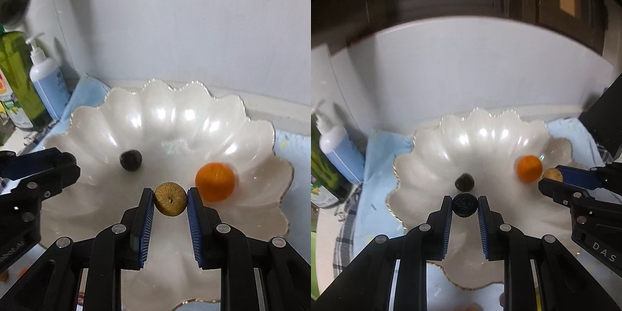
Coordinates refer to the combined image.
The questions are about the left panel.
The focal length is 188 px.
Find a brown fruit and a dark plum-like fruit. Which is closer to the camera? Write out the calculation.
Brown fruit: pixel (170, 198), depth ≈ 11.1 cm
Dark plum-like fruit: pixel (130, 160), depth ≈ 23.0 cm
Comparison: 11.1 < 23.0
Closer to the camera: brown fruit
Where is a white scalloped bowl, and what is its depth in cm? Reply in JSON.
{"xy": [259, 128], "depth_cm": 20.3}
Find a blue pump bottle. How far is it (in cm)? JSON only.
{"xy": [46, 82], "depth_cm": 26.7}
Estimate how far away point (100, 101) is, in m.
0.322
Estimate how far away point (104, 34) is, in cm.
24.6
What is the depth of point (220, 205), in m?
0.198
